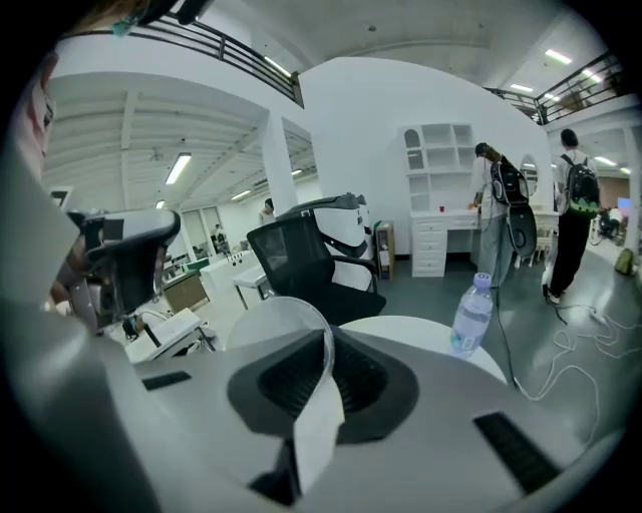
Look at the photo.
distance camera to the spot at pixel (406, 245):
212 cm.
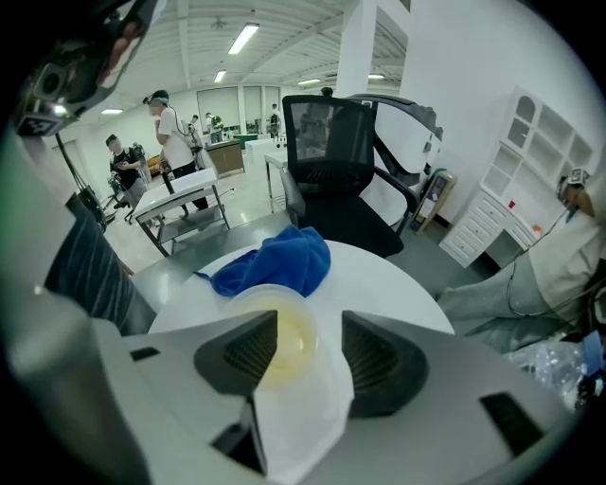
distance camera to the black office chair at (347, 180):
73 cm.
